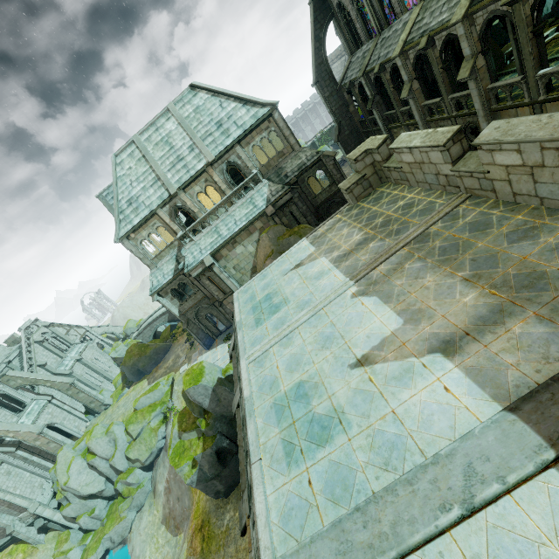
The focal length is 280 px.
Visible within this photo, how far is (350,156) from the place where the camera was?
11.9 metres

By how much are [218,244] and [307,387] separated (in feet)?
64.0

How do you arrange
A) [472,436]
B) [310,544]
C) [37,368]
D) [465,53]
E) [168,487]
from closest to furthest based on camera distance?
[472,436], [310,544], [465,53], [168,487], [37,368]

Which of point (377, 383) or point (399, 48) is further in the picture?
point (399, 48)

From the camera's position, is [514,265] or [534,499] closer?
[534,499]

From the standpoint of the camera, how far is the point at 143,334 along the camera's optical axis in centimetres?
5234

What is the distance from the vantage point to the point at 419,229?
841 centimetres

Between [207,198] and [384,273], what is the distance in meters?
34.2

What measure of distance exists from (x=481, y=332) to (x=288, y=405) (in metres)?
4.33

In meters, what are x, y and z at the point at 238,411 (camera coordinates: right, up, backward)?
(-1.49, -4.87, -10.28)

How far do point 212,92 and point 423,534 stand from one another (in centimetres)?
3073

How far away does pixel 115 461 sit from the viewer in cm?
2847

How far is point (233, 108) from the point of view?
2483cm

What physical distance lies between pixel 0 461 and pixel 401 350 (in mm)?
42207

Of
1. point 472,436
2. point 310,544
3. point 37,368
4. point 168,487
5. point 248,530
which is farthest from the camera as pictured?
point 37,368

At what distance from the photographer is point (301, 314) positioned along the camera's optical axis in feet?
29.2

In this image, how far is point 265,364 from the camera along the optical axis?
27.3ft

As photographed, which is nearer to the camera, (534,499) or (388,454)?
(534,499)

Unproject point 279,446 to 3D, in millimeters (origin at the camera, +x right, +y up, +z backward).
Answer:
(9, -3605, -6023)

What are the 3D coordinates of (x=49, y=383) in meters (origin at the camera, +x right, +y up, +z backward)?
(-28.15, -12.66, -34.19)

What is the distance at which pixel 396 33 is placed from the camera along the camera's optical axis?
22188 mm

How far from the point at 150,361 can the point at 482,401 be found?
39.3 metres

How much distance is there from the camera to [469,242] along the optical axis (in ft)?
22.5
